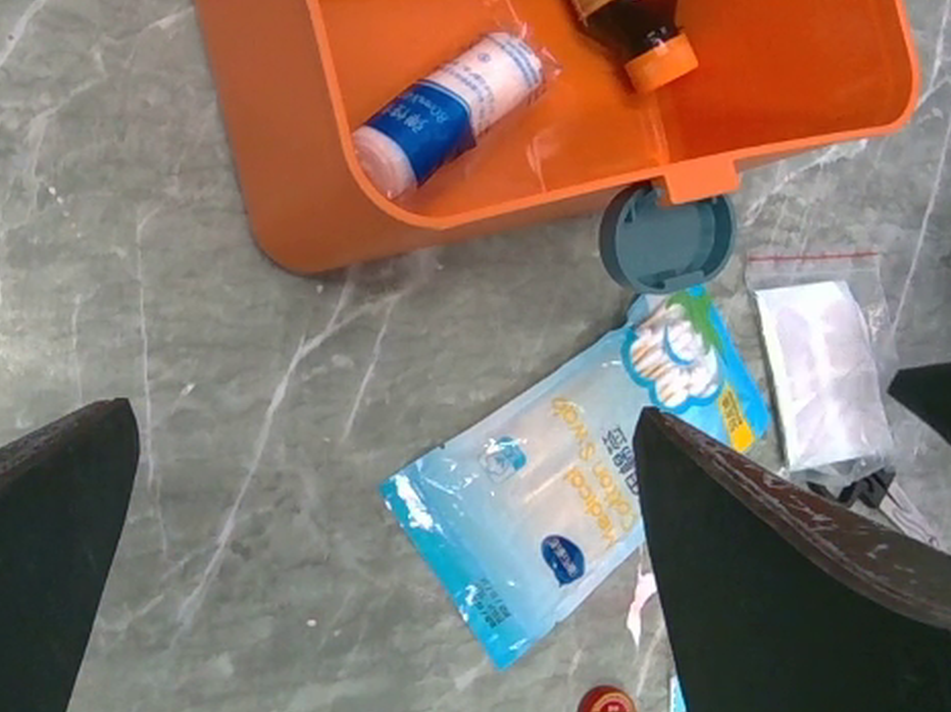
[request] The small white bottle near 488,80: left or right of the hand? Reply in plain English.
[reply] The lateral correction needed for the small white bottle near 488,80 is to the right.
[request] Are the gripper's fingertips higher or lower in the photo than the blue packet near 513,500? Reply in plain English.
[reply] In the photo, the gripper's fingertips appear higher than the blue packet near 513,500.
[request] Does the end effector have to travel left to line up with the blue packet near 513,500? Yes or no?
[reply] no
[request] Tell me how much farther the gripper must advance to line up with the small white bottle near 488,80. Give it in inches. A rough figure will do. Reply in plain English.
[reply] The gripper's remaining advance to be level with the small white bottle near 488,80 is 8 inches.
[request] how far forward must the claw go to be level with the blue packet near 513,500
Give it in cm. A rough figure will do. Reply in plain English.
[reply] The blue packet near 513,500 lies ahead of the gripper tips, along the gripper axis, by 9 centimeters.
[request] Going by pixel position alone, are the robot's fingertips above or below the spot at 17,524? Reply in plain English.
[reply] The robot's fingertips appear above the spot at 17,524 in the image.
